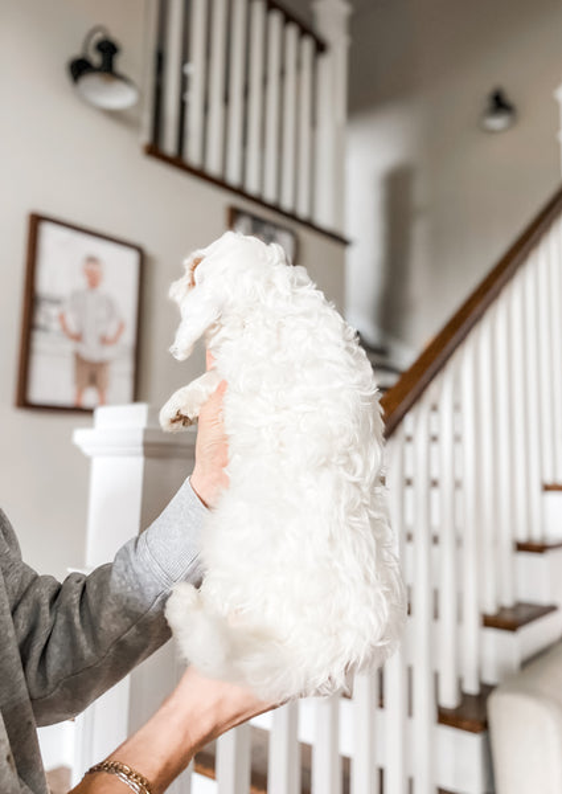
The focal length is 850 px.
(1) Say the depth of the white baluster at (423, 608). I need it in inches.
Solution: I'd estimate 63.6 in.
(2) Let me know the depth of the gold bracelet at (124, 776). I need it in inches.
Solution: The gold bracelet at (124, 776) sits about 28.6 in away.
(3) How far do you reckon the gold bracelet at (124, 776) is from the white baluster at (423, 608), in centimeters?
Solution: Close to 97.9 cm.
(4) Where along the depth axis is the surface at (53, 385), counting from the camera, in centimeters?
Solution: About 240.8 cm from the camera.
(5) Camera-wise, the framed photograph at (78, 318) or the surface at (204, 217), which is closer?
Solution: The framed photograph at (78, 318) is closest.
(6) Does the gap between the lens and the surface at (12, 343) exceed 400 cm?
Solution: No
